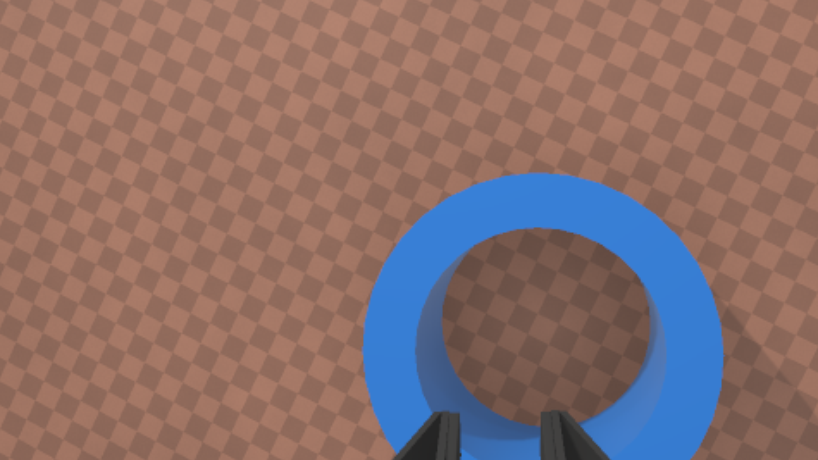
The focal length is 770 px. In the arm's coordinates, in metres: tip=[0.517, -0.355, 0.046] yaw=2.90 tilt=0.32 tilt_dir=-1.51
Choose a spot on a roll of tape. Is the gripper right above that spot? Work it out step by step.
Roll of tape: at (496, 441)
Spot straight below the gripper: (532, 318)
Gap right in the image ≈ -0.011 m
Gap up in the image ≈ -0.037 m
Image right, in the arm's axes = (cos(yaw), sin(yaw)) = (cos(2.90), sin(2.90)) = (-0.971, 0.239)
Image up, in the arm's axes = (-sin(yaw), cos(yaw)) = (-0.239, -0.971)
Move = gap right × image right + gap up × image up = -0.011 × (-0.971, 0.239) + (-0.037) × (-0.239, -0.971) = (0.020, 0.033) m
New position = tip + move = (0.517, -0.355) + (0.020, 0.033) = (0.537, -0.322) m
Distance to move = √(0.020² + 0.033²) = 0.039 m
Lined up (within 0.02 m)? 0.039 ≥ 0.02, so no
